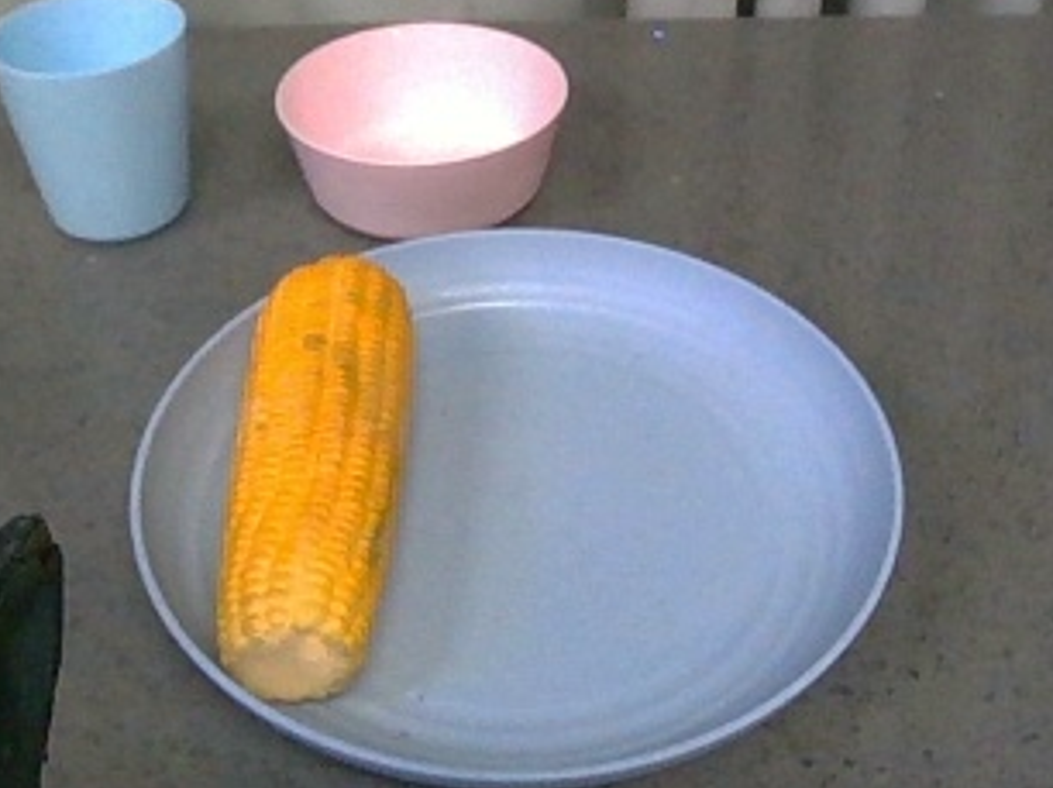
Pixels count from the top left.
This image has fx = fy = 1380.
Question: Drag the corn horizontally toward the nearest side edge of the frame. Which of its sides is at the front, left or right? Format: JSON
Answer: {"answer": "left"}

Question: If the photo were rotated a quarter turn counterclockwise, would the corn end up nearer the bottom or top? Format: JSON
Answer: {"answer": "bottom"}

